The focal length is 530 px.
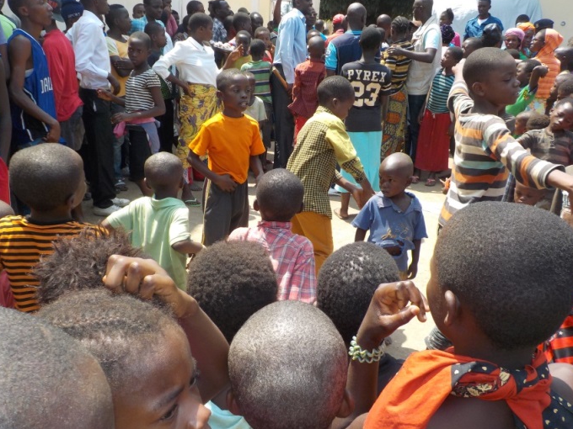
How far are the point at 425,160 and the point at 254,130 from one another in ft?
12.4

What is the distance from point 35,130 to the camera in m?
3.79

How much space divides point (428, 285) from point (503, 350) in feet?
0.68

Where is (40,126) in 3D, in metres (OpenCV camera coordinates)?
(-1.75, -0.63, 3.79)

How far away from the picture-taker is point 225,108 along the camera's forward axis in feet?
12.3

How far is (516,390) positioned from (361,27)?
5821 millimetres

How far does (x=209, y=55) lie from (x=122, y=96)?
39.9 inches

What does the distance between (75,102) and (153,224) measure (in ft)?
7.74

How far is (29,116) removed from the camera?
3739 mm

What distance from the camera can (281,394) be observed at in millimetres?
1202

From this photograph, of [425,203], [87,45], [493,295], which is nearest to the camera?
[493,295]

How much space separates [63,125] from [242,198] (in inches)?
74.5

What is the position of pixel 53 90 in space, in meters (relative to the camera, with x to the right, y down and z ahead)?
(-1.82, -0.97, 4.15)

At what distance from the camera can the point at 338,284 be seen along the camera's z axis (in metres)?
1.84

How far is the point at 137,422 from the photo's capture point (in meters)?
1.07

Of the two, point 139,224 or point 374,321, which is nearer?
point 374,321

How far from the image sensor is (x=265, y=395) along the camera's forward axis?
1208 mm

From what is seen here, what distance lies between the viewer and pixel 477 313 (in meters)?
1.14

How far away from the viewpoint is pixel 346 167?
353cm

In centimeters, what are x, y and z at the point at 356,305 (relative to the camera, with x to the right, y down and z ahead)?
(23, 31, 180)

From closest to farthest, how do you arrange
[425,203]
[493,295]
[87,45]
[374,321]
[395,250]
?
1. [493,295]
2. [374,321]
3. [395,250]
4. [87,45]
5. [425,203]

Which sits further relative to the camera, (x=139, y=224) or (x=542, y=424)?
(x=139, y=224)

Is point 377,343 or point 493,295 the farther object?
point 377,343
